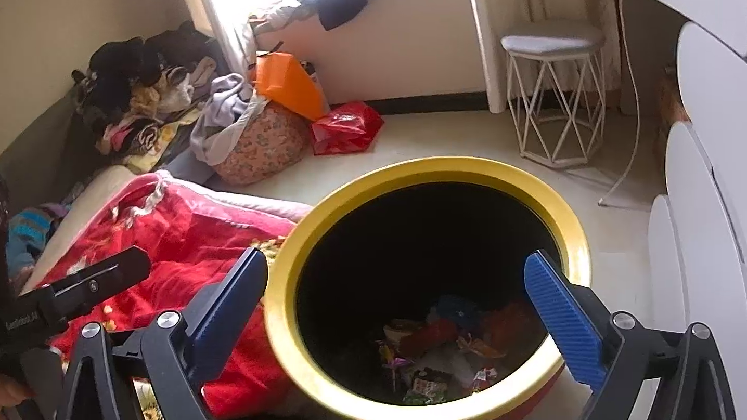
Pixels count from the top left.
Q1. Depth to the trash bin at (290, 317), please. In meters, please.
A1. 0.223 m

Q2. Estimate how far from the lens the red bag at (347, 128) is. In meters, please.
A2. 1.482 m

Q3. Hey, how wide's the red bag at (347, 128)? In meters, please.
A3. 0.357 m

